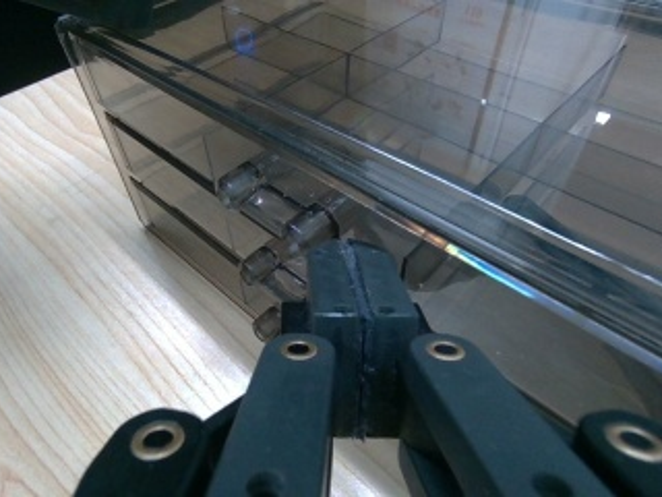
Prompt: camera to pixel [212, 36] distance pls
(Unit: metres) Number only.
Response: 0.198

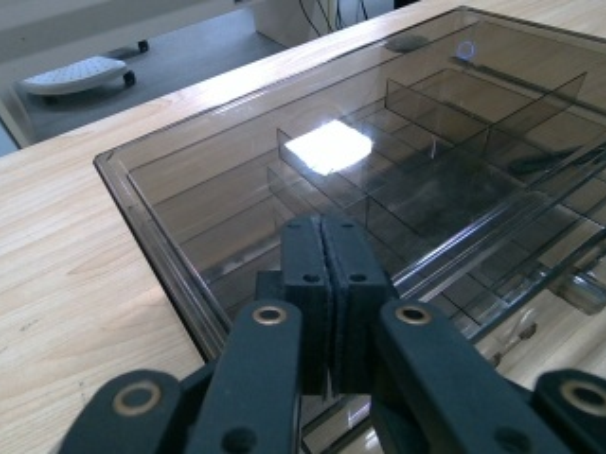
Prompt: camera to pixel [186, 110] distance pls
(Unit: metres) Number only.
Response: 0.390

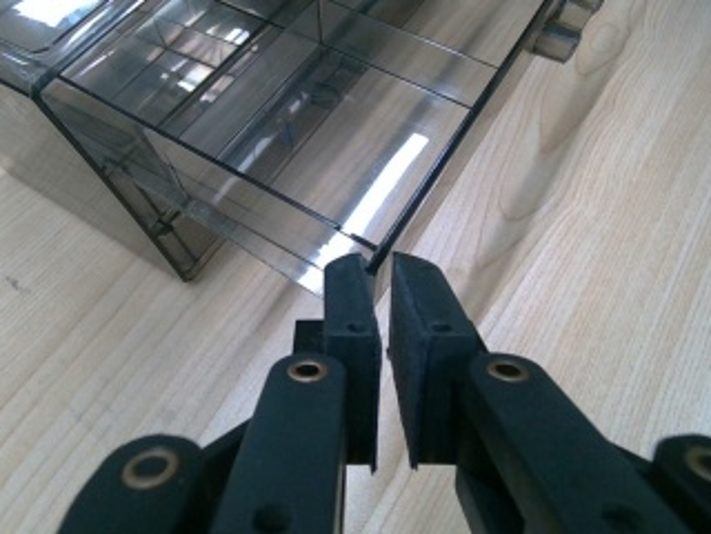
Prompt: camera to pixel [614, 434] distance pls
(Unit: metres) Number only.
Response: 0.169

